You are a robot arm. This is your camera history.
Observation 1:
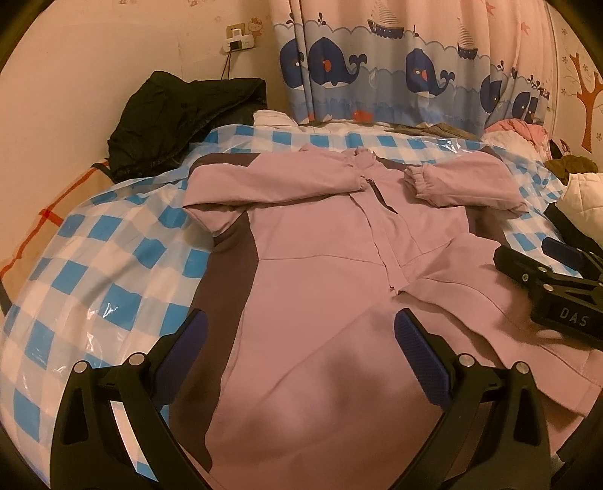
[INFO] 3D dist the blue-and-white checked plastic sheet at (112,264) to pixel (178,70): 102.3 cm
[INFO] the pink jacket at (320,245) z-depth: 34.6 cm
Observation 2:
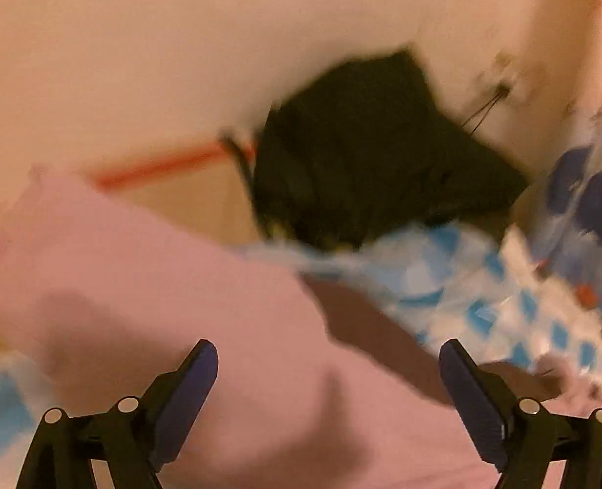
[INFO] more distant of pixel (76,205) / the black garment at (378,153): the black garment at (378,153)
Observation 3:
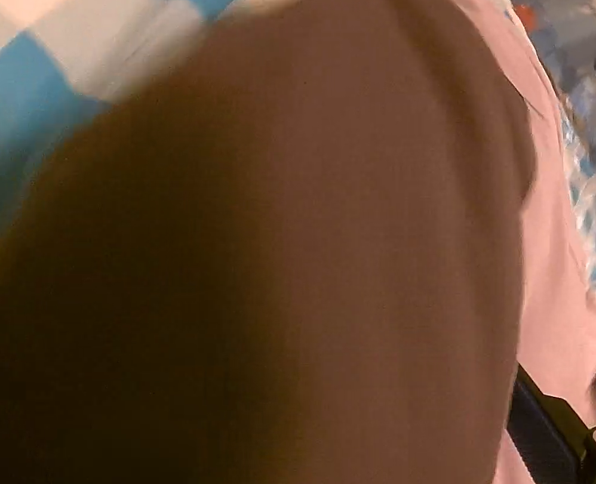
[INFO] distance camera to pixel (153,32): 12.0 cm
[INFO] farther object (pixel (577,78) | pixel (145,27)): pixel (577,78)
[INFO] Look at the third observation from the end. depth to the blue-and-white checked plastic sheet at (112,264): 25.9 cm
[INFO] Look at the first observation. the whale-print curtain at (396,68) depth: 71.2 cm
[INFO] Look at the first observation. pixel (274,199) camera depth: 40.1 cm
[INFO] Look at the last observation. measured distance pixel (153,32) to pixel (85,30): 2.8 cm
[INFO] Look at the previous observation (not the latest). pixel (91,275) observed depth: 14.8 cm
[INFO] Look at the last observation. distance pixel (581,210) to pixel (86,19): 102.3 cm
